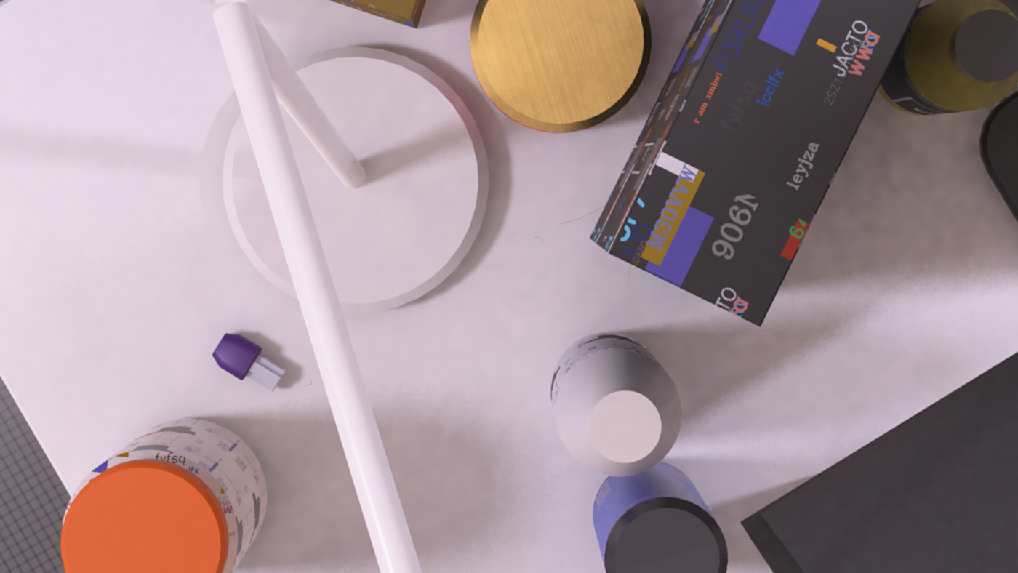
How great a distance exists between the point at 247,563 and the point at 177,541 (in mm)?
153

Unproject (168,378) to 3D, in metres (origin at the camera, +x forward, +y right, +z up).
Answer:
(1.106, -0.165, -0.044)

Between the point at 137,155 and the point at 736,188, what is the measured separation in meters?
0.34

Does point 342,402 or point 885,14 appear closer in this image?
point 342,402

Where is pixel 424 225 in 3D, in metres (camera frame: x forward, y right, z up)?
(1.084, -0.040, 0.029)

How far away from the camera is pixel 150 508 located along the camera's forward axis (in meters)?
0.96

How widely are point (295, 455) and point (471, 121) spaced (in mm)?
183

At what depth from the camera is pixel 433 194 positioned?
1.08 meters

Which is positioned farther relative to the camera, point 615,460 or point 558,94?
point 558,94

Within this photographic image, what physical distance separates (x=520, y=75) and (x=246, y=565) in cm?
27.2

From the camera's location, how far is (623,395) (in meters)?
0.94

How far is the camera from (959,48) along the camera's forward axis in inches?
37.30

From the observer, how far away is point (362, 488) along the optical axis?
2.305ft

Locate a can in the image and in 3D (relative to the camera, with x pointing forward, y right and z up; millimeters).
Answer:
(656, 525), at (975, 63, -102)

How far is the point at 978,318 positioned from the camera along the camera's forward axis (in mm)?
1106

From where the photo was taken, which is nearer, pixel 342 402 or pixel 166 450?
pixel 342 402

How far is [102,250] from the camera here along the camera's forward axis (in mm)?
1102

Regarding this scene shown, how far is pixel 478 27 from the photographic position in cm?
106.3
